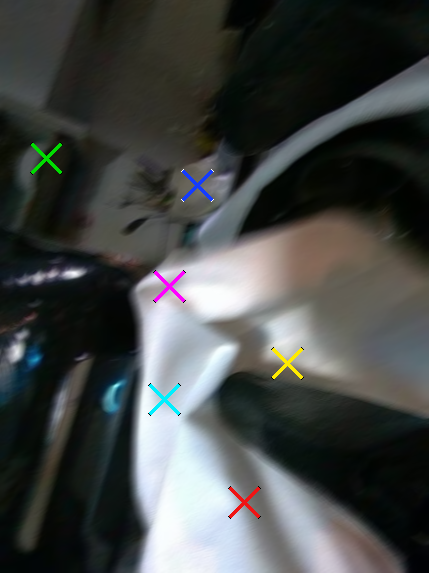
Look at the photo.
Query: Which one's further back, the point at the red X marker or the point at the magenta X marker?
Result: The point at the magenta X marker is further away.
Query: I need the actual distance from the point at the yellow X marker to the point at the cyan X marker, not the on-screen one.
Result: That's roughly 4.3 cm.
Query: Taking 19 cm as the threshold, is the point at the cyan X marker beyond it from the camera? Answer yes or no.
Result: no
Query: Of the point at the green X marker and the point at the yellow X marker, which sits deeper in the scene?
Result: Farther: the point at the green X marker
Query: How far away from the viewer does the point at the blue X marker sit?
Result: The point at the blue X marker sits about 100.5 cm away.
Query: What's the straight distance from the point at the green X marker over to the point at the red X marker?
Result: That's roughly 99.9 cm.
